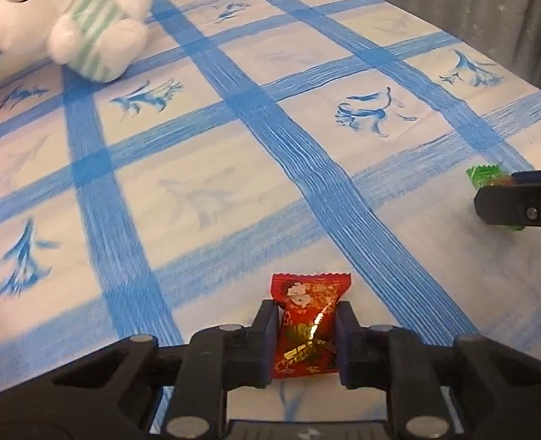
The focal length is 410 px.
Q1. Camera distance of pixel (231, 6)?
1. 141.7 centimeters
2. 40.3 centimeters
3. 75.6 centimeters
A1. 2. 40.3 centimeters

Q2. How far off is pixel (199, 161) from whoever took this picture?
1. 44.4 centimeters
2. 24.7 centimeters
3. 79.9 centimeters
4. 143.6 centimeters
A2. 2. 24.7 centimeters

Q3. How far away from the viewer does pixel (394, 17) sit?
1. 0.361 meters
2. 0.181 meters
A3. 1. 0.361 meters

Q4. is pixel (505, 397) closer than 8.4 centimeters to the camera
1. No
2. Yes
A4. 2. Yes

